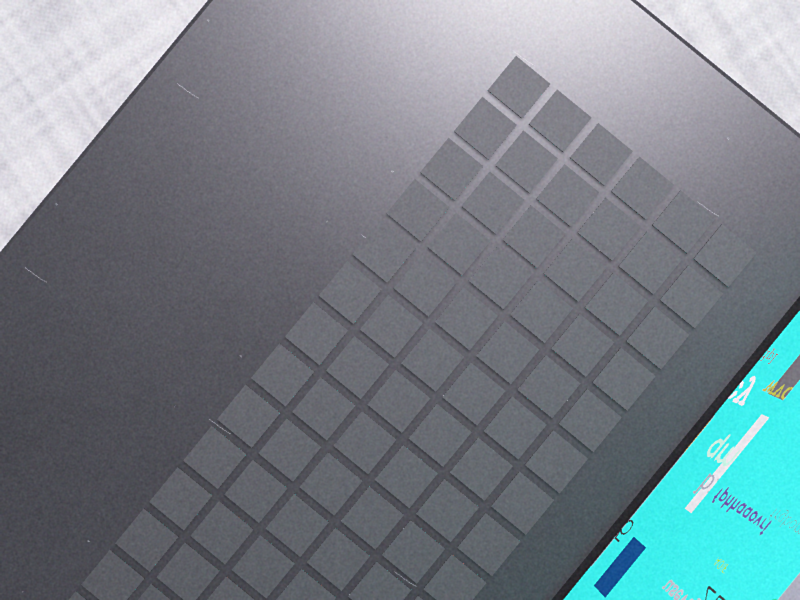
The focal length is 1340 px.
Say whether point (x=782, y=244) is located less than 10in from the camera that shot this. True or false?
Answer:
False
From this vantage point, how far off is point (x=378, y=320), in inches? Number only.
Answer:
18.8
distance camera point (x=721, y=440)
(Unit: inches) Number only.
Answer:
17.8
What is the direct line distance between point (x=608, y=31) and point (x=378, y=320), in inches? Number only.
Answer:
5.2
How far into the scene is point (x=356, y=274), counting from the camera, in inches? Number only.
Answer:
18.8
Point (x=608, y=31) is how far from the camera, in inches? Number only.
Answer:
18.9
